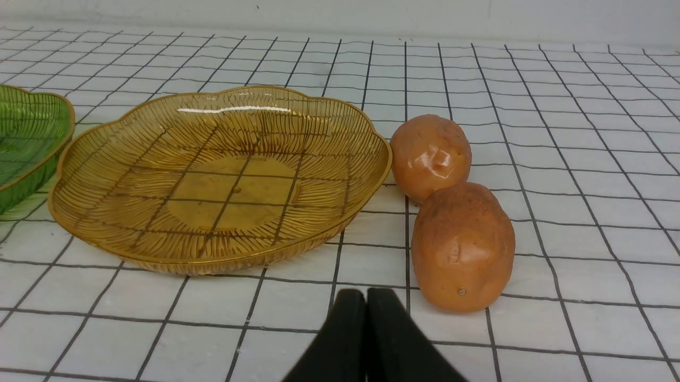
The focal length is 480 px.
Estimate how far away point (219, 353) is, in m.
0.28
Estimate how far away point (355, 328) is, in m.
0.09
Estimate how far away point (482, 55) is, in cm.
66.8
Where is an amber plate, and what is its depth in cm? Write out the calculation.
Position in the image: (95, 239)
Opposite edges: (47, 201), (392, 161)
Apparent span = √((392 − 47)² + (201 − 161)²) = 347 px
True span ≈ 24.3 cm
Depth = focal length × true span ÷ apparent span = 480 × 24.3 ÷ 347 = 33.6 cm
